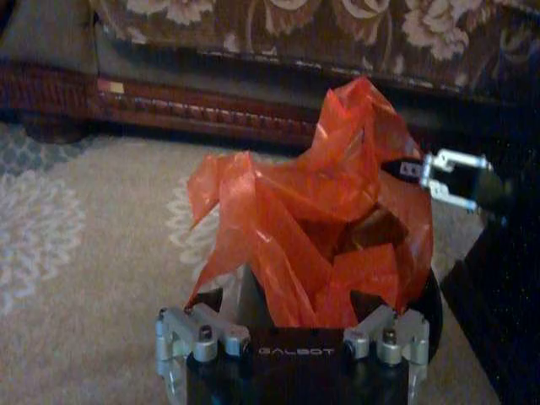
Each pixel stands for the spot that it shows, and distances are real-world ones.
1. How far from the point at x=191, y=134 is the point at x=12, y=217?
roughly 18.2 in
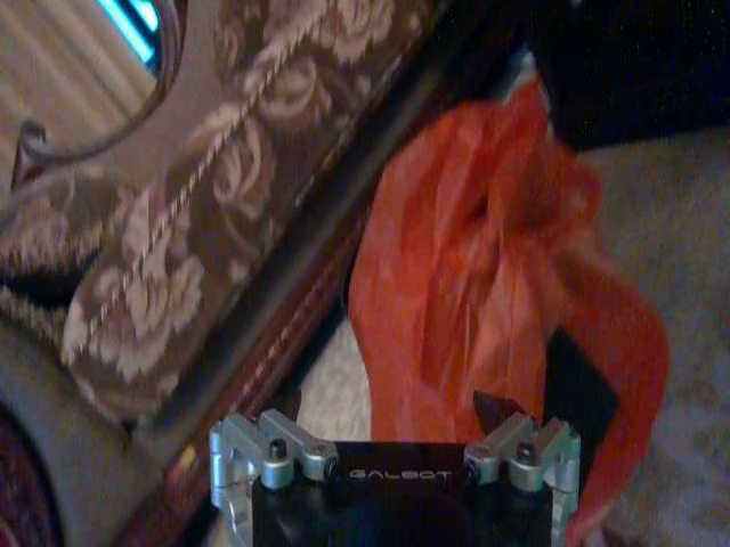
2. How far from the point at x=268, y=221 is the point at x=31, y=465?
roughly 19.8 in
